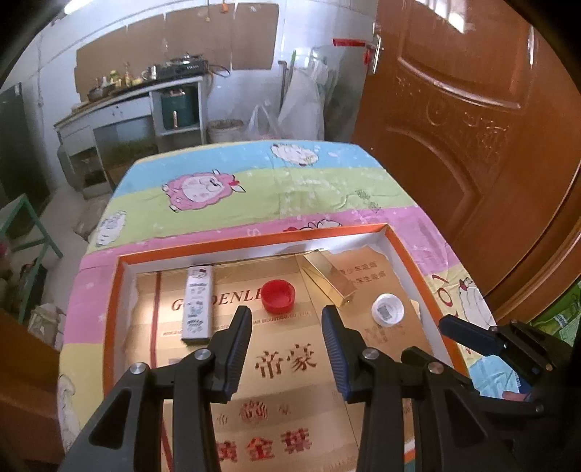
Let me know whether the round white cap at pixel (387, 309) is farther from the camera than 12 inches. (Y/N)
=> N
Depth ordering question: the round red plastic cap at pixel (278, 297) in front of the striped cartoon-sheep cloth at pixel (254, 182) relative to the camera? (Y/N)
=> Y
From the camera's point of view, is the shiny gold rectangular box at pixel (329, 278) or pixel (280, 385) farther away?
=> The shiny gold rectangular box at pixel (329, 278).
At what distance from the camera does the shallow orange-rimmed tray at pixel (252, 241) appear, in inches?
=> That's 8 inches.
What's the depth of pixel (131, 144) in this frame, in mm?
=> I'd say 1276 millimeters.
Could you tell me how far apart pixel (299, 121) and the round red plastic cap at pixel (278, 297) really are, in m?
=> About 1.26 meters apart.
